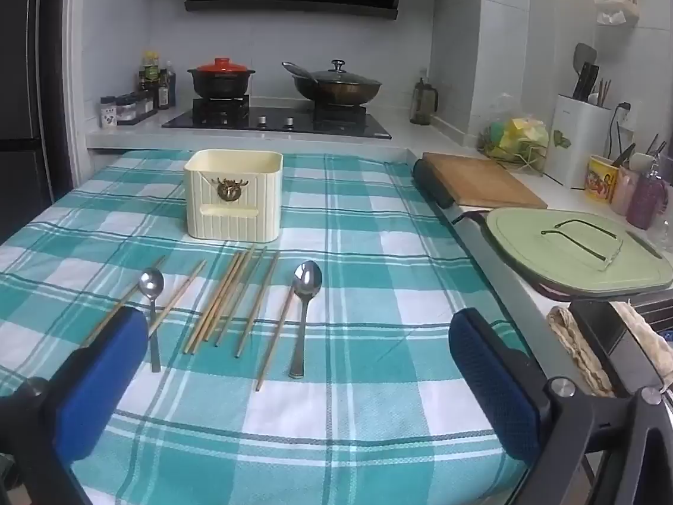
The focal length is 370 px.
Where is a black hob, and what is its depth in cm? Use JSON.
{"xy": [208, 115], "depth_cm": 124.6}
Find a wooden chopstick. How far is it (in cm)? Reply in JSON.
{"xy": [288, 300], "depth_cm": 47.5}
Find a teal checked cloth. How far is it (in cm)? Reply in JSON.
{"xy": [380, 442], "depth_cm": 27.6}
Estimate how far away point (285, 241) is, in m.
0.621
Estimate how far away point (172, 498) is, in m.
0.210
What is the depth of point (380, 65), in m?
1.482
